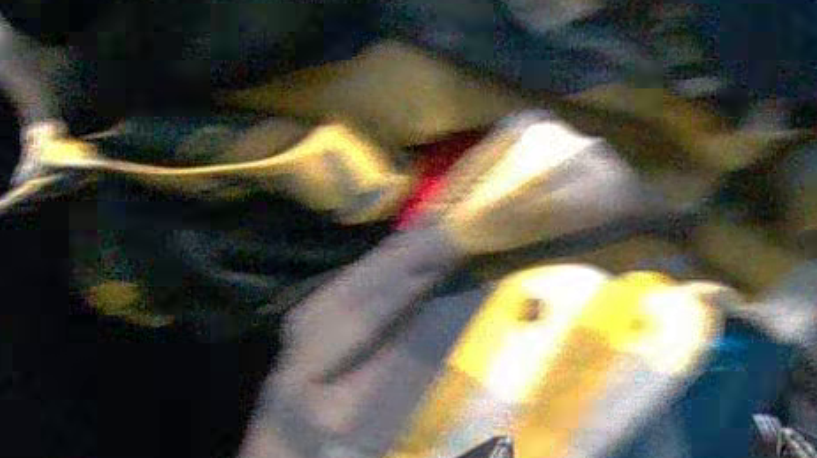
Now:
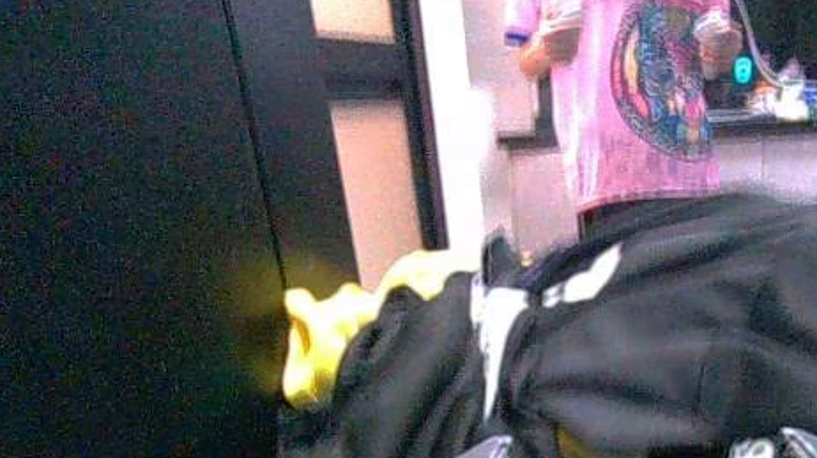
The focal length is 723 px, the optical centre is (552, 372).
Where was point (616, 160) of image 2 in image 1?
out of view
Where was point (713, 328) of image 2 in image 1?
out of view
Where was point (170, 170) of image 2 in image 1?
out of view
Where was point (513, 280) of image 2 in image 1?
out of view
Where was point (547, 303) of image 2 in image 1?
out of view
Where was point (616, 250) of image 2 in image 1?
out of view
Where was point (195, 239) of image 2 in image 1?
out of view
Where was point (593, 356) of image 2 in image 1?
out of view
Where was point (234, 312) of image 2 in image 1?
out of view
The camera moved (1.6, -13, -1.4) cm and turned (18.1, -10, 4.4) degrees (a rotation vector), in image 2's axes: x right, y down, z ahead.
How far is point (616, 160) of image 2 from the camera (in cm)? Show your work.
In image 1: out of view, so can't triangulate
Depth by eye ~ 140.9 cm
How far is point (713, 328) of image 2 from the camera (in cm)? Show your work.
In image 1: out of view, so can't triangulate
Depth by eye ~ 24.4 cm
